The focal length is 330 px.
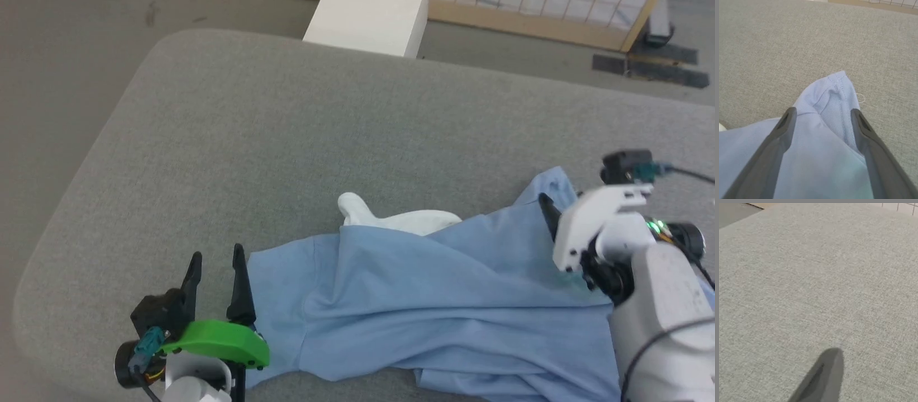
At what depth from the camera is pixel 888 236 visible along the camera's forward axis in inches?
15.09

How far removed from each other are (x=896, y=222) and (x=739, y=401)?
309 mm

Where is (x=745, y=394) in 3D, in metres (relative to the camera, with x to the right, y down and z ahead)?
(-0.044, 0.057, 0.214)

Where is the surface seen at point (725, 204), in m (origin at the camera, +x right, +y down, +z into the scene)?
(-0.333, -0.360, 1.363)

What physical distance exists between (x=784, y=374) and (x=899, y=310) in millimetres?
108

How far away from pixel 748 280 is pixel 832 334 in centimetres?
10.6

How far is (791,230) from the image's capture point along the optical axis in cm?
40.2

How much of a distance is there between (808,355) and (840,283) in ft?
0.30

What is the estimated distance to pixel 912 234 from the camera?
0.39 meters

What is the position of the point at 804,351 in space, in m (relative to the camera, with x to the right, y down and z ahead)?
(-0.009, 0.035, 0.238)

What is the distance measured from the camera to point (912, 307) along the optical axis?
10.68 inches

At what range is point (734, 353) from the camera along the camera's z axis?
0.24m

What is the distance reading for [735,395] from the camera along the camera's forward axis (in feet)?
0.70

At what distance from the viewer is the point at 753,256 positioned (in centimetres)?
35.2

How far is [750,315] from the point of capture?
275mm

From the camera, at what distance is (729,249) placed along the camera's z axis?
369 mm

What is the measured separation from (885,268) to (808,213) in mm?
167
